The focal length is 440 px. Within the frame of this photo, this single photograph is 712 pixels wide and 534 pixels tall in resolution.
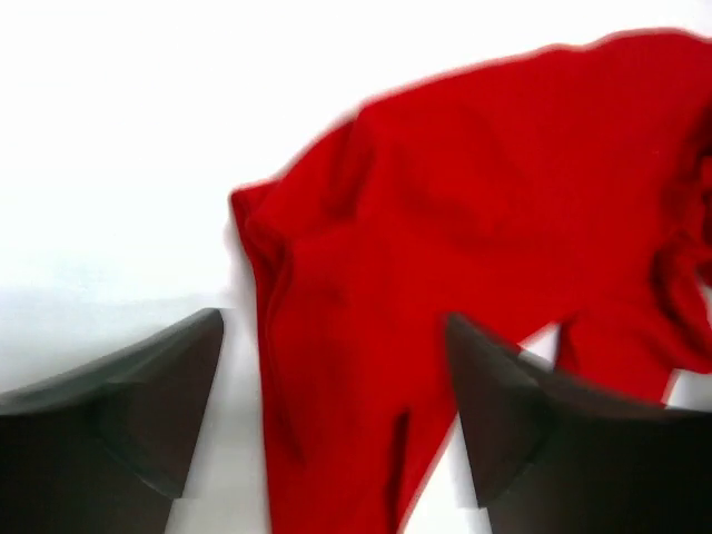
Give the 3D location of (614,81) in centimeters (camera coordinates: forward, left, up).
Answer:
(29.9, -18.5, 13.1)

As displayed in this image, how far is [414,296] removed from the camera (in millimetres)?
227

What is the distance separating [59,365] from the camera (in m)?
0.159

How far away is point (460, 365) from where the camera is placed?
11.5 centimetres

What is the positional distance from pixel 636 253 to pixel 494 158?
0.532 feet

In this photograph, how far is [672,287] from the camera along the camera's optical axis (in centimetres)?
34.3

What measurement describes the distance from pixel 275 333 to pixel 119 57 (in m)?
0.125

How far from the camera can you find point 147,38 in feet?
0.556

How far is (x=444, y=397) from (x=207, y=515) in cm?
12.8

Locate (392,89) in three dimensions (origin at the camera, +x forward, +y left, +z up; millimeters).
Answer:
(227, -23, 95)

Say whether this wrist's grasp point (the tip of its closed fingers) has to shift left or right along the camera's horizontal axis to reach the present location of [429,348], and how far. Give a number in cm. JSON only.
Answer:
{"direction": "right", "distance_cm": 4.9}

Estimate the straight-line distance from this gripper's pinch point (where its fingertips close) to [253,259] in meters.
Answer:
0.054

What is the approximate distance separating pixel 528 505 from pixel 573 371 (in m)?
0.261

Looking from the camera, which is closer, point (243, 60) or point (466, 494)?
point (466, 494)

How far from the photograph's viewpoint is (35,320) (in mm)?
155

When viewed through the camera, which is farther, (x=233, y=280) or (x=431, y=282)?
(x=431, y=282)

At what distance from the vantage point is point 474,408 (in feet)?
0.334

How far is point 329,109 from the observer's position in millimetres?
210

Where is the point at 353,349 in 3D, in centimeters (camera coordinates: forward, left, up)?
(21.0, -0.3, -3.8)

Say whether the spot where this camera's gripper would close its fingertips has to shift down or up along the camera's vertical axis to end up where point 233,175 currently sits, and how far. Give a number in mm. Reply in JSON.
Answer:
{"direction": "up", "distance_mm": 58}

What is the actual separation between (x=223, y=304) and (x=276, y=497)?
0.301ft

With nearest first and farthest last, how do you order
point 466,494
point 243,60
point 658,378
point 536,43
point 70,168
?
point 466,494 → point 70,168 → point 243,60 → point 536,43 → point 658,378

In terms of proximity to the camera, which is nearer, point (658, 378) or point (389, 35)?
point (389, 35)

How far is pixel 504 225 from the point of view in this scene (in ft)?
0.813

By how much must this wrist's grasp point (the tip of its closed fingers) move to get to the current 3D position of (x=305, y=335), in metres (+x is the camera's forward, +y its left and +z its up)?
(0.049, 0.014, -0.012)

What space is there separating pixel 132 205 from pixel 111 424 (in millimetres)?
116

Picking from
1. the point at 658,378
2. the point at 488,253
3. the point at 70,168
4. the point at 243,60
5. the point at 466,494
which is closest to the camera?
the point at 466,494
